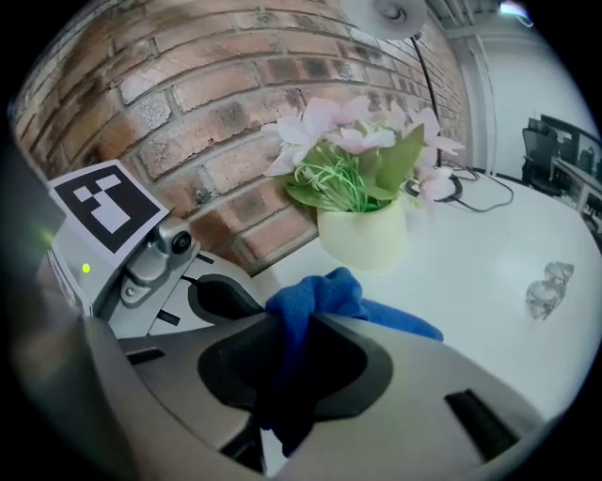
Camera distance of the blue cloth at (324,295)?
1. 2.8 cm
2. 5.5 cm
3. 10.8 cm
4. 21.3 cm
3
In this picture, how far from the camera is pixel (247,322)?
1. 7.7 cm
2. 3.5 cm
1
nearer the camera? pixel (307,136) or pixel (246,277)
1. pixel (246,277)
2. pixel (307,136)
2
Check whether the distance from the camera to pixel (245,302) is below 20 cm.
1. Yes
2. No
1
